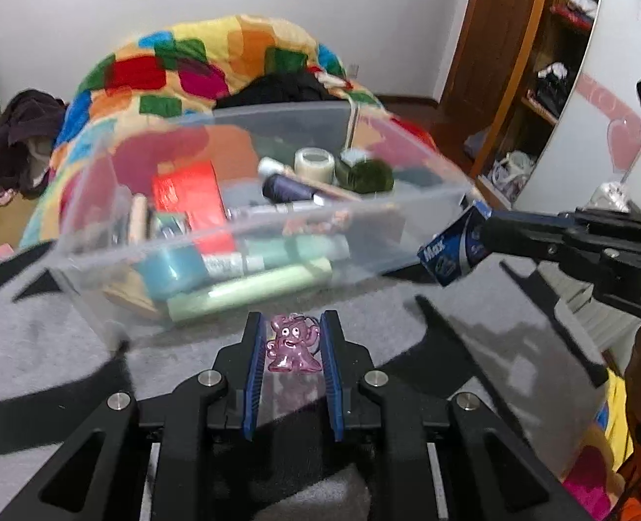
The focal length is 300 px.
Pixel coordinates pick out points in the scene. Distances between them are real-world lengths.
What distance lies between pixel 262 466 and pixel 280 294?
0.330 ft

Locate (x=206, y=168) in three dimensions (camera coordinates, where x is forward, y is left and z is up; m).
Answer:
(0.235, 0.096, 0.078)

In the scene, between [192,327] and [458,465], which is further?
[192,327]

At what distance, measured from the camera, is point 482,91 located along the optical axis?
1.71 meters

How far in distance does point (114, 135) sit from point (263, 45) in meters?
0.68

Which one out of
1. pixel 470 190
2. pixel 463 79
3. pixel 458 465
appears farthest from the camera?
pixel 463 79

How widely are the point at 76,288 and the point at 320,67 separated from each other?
36.86 inches

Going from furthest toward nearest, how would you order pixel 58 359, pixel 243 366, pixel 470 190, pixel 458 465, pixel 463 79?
pixel 463 79 → pixel 470 190 → pixel 58 359 → pixel 243 366 → pixel 458 465

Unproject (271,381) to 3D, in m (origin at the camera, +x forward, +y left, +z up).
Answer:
(0.155, 0.026, -0.067)

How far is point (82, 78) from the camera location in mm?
989

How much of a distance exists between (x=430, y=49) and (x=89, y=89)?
228.0 centimetres

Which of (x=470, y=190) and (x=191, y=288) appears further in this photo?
(x=470, y=190)

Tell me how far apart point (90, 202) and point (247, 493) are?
0.622 feet

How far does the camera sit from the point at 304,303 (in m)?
0.19

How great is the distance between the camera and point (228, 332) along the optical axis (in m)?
0.17

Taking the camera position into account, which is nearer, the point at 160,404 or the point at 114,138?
the point at 160,404

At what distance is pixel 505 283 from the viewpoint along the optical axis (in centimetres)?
23.5

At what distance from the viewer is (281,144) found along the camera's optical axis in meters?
0.27

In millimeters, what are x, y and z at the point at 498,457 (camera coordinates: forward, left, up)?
(51, -43, -47)

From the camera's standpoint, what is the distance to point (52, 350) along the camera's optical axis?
13.0cm

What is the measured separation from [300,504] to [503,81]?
90.00 inches

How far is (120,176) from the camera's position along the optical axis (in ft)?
0.72

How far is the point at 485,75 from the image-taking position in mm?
1617
